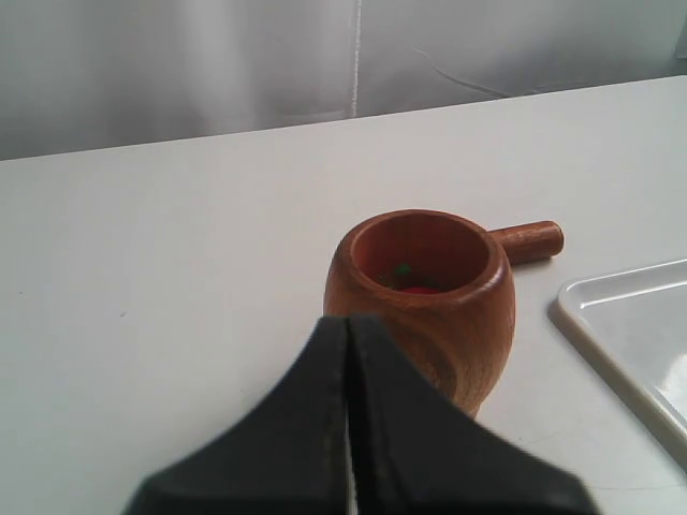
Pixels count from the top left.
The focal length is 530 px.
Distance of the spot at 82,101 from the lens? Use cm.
65.4
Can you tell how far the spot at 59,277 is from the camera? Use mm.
469
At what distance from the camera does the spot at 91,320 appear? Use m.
0.426
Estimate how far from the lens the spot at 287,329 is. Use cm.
38.4
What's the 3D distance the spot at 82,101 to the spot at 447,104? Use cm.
46.9
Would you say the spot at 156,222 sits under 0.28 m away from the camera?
No.
